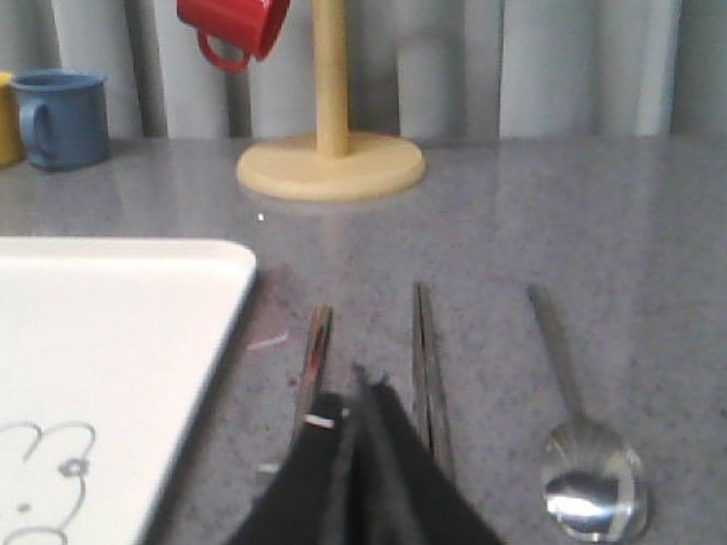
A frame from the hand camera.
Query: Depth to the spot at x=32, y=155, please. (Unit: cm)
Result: Close to 63.6 cm.
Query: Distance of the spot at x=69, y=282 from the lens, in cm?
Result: Somewhere near 44.2 cm.
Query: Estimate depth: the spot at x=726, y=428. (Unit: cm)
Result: Its depth is about 31.6 cm.
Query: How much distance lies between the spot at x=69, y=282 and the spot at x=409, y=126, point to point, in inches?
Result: It comes to 14.2 in.
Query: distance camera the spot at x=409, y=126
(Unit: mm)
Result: It's roughly 704 mm from the lens.
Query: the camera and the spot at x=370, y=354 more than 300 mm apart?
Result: Yes.
